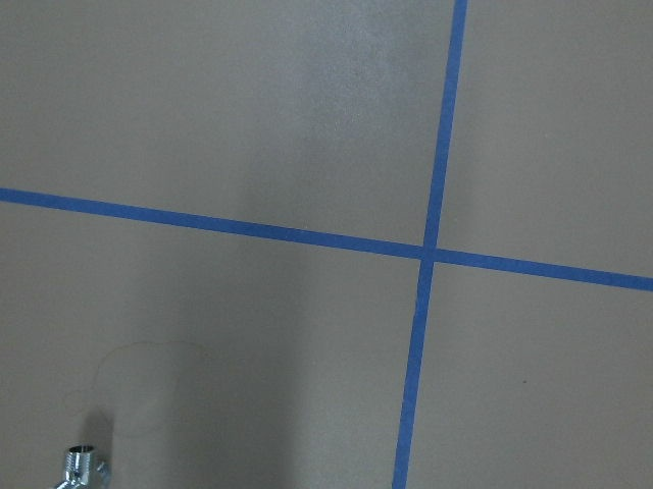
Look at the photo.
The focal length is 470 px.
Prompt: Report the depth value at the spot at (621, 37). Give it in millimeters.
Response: about 347 mm

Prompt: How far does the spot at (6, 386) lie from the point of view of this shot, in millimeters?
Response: about 342 mm

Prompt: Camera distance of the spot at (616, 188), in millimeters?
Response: about 341 mm

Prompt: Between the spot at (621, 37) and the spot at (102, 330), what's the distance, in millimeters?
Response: about 439 mm

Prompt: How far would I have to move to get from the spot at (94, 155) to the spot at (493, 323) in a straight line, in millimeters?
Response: about 317 mm

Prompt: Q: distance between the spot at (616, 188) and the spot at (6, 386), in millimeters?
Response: about 467 mm

